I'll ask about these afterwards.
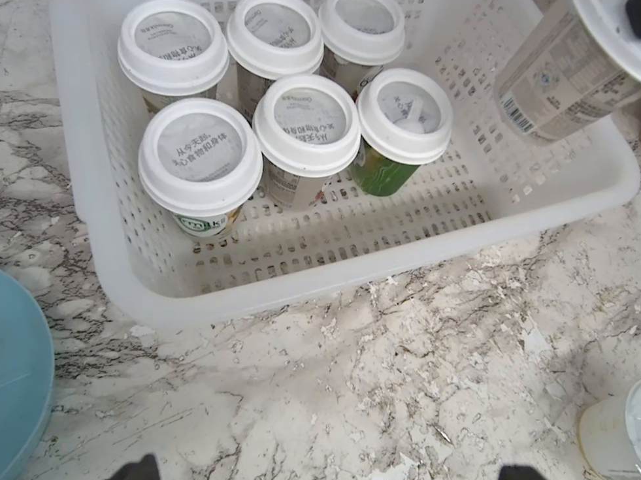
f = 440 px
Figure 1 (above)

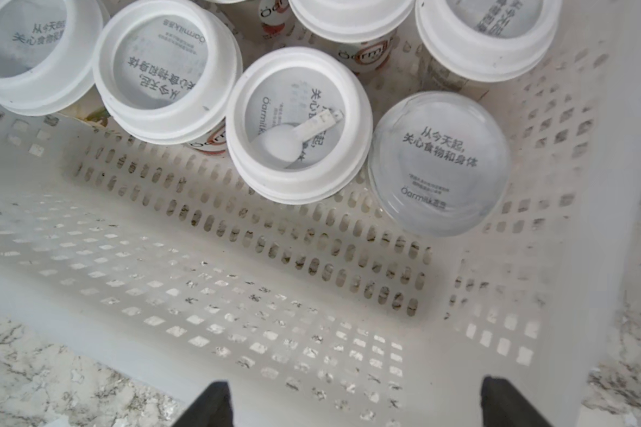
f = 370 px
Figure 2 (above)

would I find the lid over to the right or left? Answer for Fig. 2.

Right

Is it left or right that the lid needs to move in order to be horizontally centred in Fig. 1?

Right

